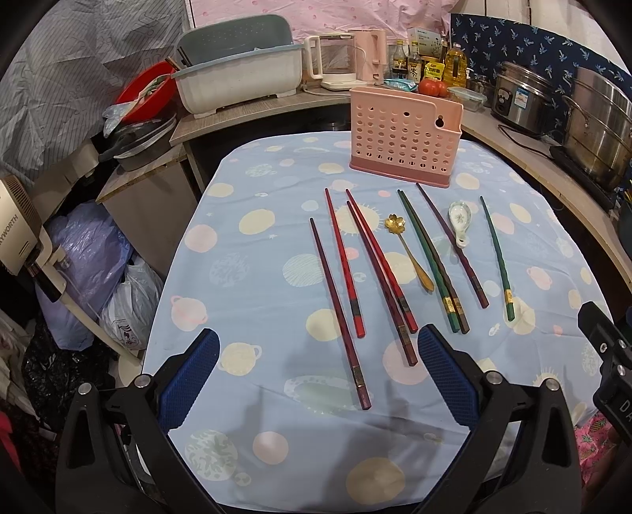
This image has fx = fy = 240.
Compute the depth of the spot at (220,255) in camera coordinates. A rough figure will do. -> 29 cm
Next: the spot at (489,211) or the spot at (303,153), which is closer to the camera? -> the spot at (489,211)
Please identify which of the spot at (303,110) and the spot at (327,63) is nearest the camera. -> the spot at (303,110)
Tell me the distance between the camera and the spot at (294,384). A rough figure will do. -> 19 cm
